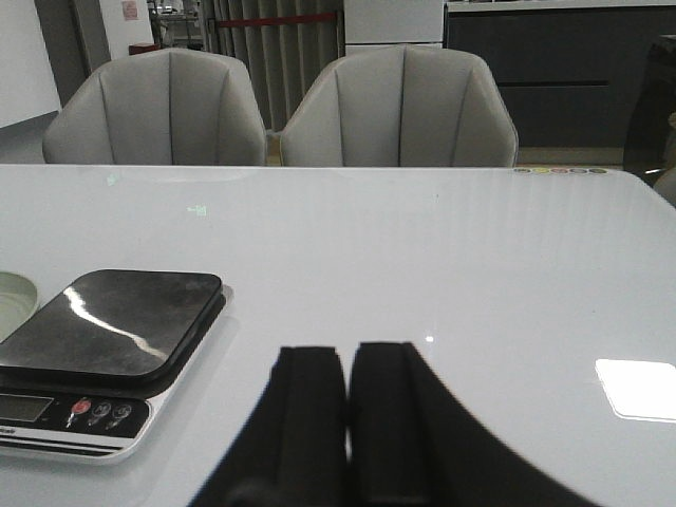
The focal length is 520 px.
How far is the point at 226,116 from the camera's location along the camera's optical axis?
3.740 feet

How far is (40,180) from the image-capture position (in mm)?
884

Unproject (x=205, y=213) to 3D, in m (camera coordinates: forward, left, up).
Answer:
(0.719, 0.179, 0.038)

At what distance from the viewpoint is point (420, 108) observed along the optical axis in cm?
112.6

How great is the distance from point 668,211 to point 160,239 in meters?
0.645

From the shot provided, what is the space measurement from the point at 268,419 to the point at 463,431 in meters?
0.031

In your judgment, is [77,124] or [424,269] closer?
[424,269]

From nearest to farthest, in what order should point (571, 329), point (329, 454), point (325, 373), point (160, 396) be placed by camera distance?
point (329, 454)
point (325, 373)
point (160, 396)
point (571, 329)

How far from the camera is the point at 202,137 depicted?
1.191 metres

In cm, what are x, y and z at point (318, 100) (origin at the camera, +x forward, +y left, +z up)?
(111.9, 3.5, 30.1)

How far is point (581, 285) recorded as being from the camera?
0.515 m

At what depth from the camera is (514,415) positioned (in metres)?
0.362

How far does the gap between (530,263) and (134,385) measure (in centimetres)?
40.8

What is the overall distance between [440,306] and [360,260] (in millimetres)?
122

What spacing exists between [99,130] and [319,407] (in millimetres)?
1237

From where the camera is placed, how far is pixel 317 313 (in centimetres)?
48.5

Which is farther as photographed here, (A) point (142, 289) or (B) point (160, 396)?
(A) point (142, 289)

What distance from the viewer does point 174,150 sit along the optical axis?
4.045 feet

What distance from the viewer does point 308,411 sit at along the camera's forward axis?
8.9cm

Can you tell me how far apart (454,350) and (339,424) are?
36.0 cm

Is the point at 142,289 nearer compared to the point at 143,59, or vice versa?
the point at 142,289

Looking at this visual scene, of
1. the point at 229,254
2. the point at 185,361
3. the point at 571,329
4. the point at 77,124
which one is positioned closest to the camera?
the point at 185,361

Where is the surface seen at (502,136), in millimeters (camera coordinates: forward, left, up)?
(994, -318, 199)
